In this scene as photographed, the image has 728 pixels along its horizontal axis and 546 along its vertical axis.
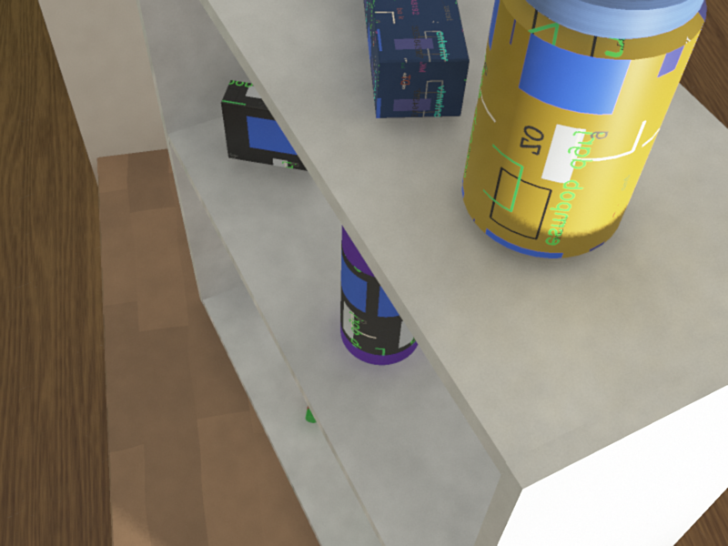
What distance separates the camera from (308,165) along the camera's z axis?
0.430 meters

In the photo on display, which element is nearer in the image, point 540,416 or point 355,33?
point 540,416

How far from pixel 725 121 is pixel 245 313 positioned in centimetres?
202.7

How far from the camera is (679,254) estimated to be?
0.396 m

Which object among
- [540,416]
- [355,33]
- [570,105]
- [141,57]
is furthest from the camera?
[141,57]

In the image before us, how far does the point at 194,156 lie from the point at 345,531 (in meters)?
0.400

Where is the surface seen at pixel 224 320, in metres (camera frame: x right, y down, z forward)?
(-0.164, 0.056, 1.019)

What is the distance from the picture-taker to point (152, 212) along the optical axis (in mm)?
1129

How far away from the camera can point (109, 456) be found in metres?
0.928

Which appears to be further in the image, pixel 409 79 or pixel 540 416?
pixel 409 79

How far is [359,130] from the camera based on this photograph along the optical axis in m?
0.437

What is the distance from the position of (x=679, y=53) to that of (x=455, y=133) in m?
0.149

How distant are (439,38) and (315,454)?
0.593 meters

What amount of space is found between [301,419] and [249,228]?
0.921 ft

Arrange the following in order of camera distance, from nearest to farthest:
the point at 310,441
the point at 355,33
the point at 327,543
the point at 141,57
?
the point at 355,33, the point at 327,543, the point at 310,441, the point at 141,57

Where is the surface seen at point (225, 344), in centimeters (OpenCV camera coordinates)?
(-16.0, 8.2, 100.0)

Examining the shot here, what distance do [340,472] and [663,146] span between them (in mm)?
575

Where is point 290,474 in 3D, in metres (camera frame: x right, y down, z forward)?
(-0.077, 0.211, 0.909)

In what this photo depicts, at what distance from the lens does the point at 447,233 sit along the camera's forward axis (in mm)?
399

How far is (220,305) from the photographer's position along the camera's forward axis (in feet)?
3.386

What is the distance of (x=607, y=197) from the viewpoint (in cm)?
35.6

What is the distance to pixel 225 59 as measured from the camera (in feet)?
2.561

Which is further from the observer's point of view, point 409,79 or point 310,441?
point 310,441
